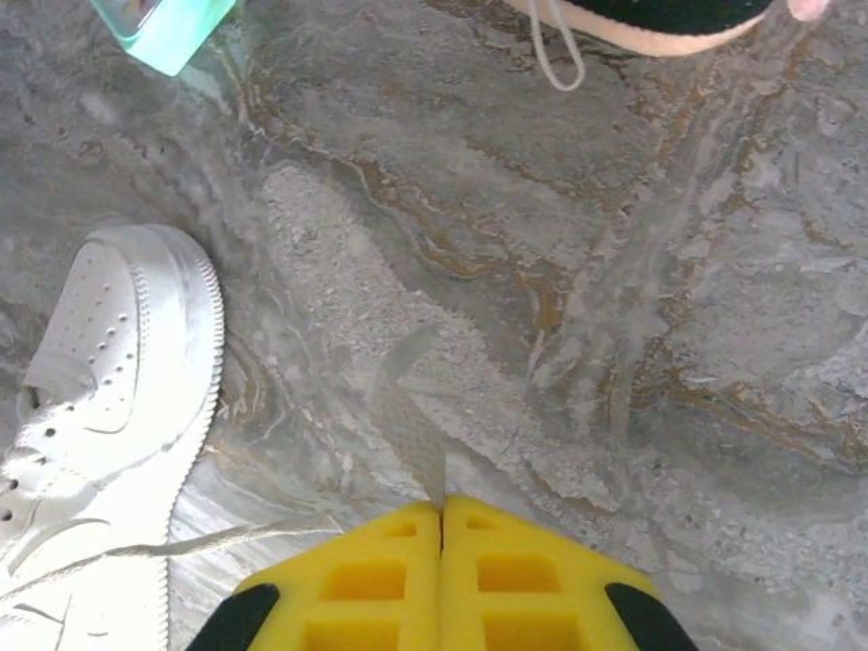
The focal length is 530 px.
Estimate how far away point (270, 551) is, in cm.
27.4
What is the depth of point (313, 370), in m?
0.26
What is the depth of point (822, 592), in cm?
18.8
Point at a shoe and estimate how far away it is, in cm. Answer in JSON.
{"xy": [122, 380], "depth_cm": 23.6}
